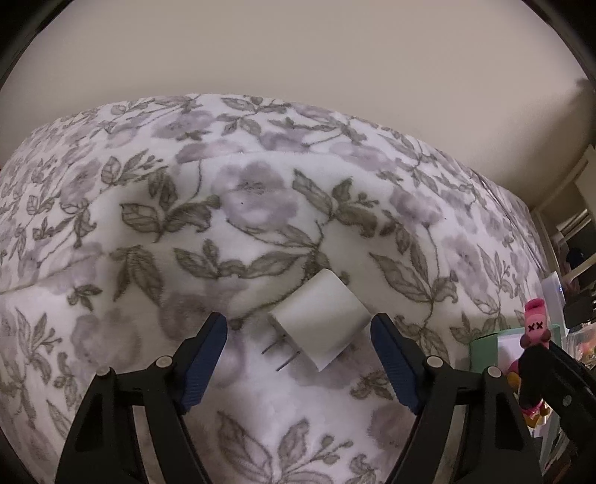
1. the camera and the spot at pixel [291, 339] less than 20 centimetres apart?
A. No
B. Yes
B
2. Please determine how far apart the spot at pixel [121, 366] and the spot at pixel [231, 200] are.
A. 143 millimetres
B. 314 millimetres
A
